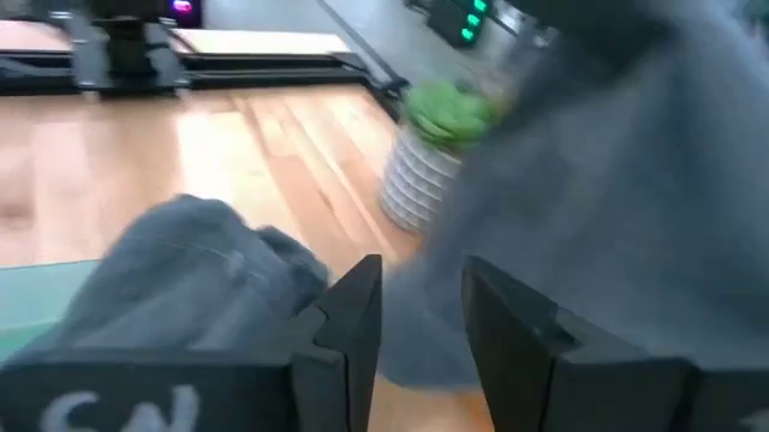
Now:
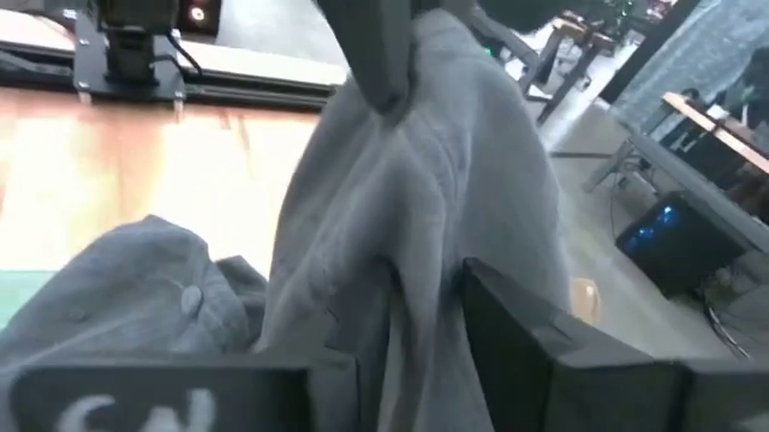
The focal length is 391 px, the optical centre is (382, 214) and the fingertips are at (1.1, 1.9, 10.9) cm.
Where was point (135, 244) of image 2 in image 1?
[173, 220]
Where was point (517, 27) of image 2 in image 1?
out of view
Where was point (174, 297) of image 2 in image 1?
[218, 265]
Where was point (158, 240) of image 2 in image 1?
[194, 214]
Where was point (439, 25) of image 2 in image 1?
out of view
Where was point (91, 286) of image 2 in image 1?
[136, 262]
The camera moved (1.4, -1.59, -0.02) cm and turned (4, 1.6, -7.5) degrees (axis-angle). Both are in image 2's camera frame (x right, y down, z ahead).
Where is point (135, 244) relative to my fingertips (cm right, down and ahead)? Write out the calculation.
Match in image 1: (173, 220)
Lens distortion: small
Without the rotation = (173, 220) rotated by (-4, -1.6, 7.5) degrees = (158, 219)
Shift in y = 219 - 244 = -25 px
Pixels from centre = 219 - 214 = 5 px
Depth = (focal length * move down - pixels from centre * move ahead) / shift = (391 * (-1.59) - 5 * (-0.02)) / (-25) = (-621.69 - (-0.1)) / (-25) = -621.59 / (-25) = 24.9 cm
Right of the camera: about -15.9 cm
Down from the camera: about 1.9 cm
Offset = (right, down, depth) - fingertips = (-15.9, 1.9, 24.9) - (1.1, 1.9, 10.9) = (-17.0, 0.0, 14.0) cm
Would closing now pinch that exact spot? no
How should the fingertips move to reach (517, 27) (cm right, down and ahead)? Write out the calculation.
Match in image 1: out of view, so can't triangulate
Estimated depth: about 18.7 cm
Right of the camera: about 6.5 cm
Down from the camera: about -9.1 cm
Offset = (right, down, depth) - fingertips = (6.5, -9.1, 18.7) - (1.1, 1.9, 10.9) = (5.4, -11.0, 7.8) cm
Would closing now pinch that exact spot? no
